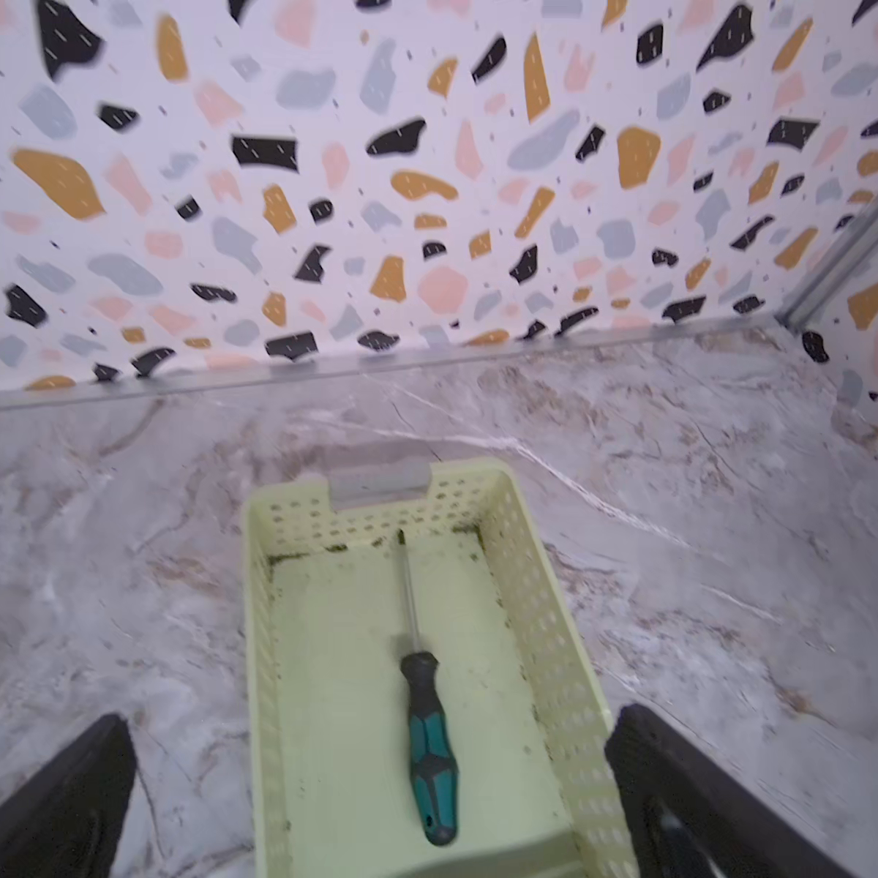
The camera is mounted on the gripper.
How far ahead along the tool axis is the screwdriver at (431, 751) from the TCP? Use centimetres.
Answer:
14.3 centimetres.
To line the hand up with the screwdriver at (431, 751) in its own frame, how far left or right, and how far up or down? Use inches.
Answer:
1.5 inches right, then 9.0 inches down.
